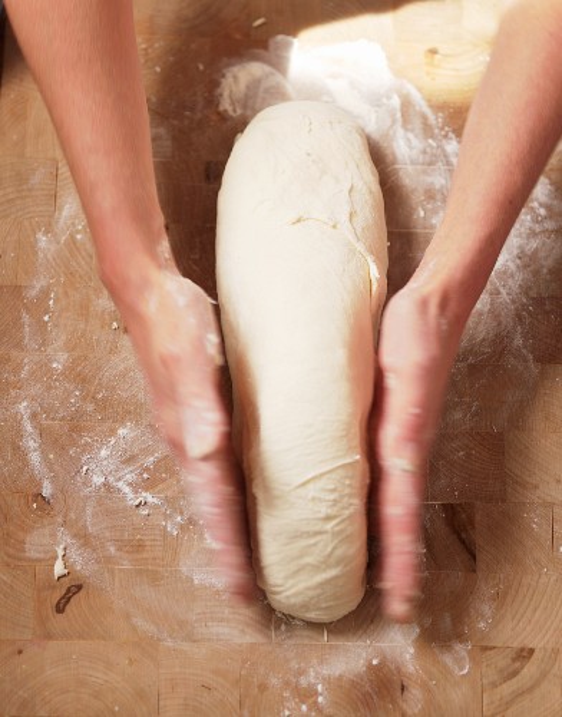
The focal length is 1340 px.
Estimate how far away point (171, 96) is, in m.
0.871
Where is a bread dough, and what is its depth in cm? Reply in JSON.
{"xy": [303, 347], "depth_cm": 72.2}
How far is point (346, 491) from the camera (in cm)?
71.8
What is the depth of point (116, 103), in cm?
75.9
